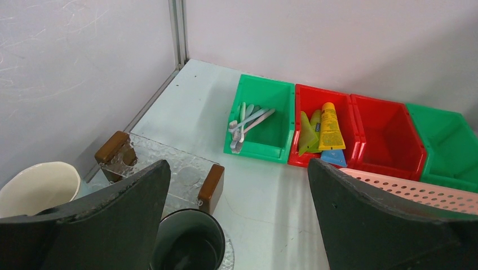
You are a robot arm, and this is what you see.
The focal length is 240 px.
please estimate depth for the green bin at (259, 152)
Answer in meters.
The green bin at (259, 152) appears at a camera distance of 0.450 meters.
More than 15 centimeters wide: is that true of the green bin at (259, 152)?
no
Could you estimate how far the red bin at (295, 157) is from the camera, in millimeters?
The depth of the red bin at (295, 157) is 446 millimeters.
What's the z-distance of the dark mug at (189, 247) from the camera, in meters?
In this image, the depth of the dark mug at (189, 247) is roughly 0.354 meters.
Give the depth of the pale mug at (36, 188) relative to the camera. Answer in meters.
From where the picture was taken, the pale mug at (36, 188) is about 0.308 meters away.
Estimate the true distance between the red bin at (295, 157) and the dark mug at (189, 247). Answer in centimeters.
Between the red bin at (295, 157) and the dark mug at (189, 247), the distance is 23.4 centimeters.
